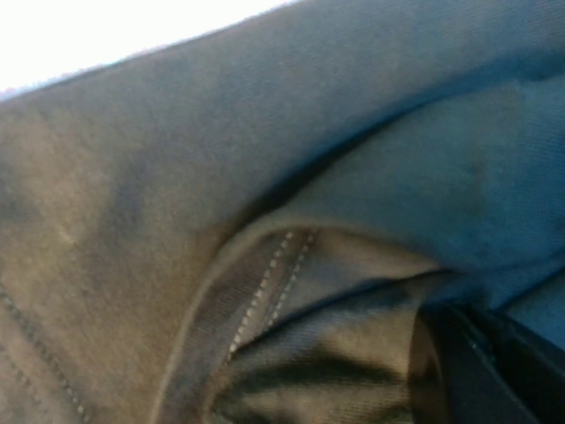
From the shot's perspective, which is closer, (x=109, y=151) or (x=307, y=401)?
(x=109, y=151)

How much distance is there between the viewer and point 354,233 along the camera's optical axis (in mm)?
111

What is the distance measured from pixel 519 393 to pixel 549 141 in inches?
2.06

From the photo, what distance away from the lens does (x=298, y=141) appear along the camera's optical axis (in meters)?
0.11

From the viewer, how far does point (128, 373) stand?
0.374ft

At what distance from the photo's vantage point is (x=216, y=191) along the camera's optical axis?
107 mm

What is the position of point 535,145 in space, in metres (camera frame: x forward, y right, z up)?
(0.113, 0.052, 0.014)

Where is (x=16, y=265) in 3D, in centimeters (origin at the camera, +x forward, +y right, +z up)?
(10.0, -5.1, -1.0)

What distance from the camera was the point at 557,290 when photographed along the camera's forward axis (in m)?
0.12

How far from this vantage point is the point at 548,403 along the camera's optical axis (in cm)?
8.8

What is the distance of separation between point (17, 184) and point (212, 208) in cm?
3.7

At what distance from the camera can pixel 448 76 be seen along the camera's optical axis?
11.5 cm

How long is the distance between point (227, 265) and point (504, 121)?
0.212 feet

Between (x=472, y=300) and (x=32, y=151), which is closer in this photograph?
(x=32, y=151)

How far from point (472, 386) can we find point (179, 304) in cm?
5.9

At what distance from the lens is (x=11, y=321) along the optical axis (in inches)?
4.04

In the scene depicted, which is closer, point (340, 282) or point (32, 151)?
point (32, 151)
